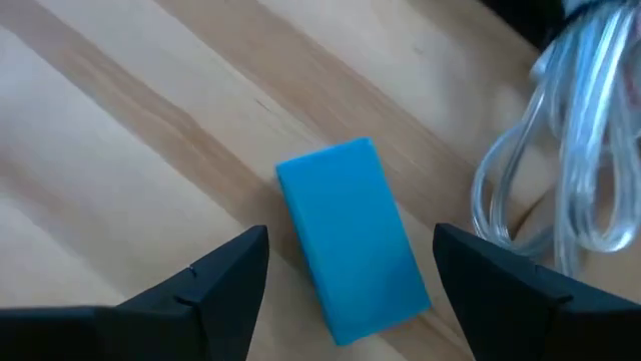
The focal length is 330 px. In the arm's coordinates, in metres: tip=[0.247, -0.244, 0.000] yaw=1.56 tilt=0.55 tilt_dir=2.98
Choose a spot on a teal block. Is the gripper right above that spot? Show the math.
Teal block: at (350, 241)
Going straight down, the gripper lands at: (358, 235)
Gap right in the image ~ -0.004 m
Gap up in the image ~ -0.002 m
Image right, in the arm's axes = (cos(yaw), sin(yaw)) = (cos(1.56), sin(1.56)) = (0.011, 1.000)
Image up, in the arm's axes = (-sin(yaw), cos(yaw)) = (-1.000, 0.011)
Move = gap right * image right + gap up * image up = -0.004 * (0.011, 1.000) + (-0.002) * (-1.000, 0.011) = (0.002, -0.004) m
Goal = tip + move = (0.247, -0.244) + (0.002, -0.004) = (0.249, -0.248) m
Length of the move = sqrt(0.002**2 + (-0.004)**2) = 0.004 m
Lined up (within 0.02 m)? 0.004 < 0.02, so yes
